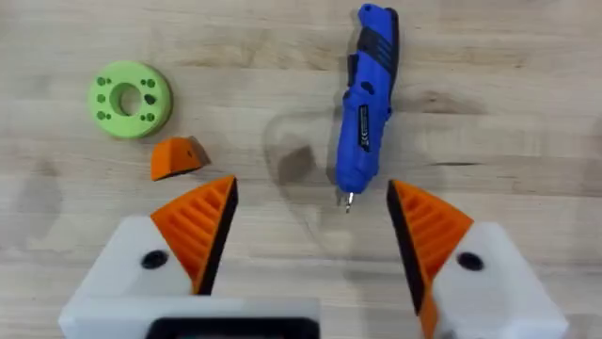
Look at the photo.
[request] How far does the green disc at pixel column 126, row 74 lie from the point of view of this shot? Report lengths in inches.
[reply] 15.4 inches.
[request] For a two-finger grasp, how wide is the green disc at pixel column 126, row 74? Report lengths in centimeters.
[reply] 9.3 centimeters.
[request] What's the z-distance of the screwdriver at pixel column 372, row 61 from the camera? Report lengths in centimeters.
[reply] 36.5 centimeters.
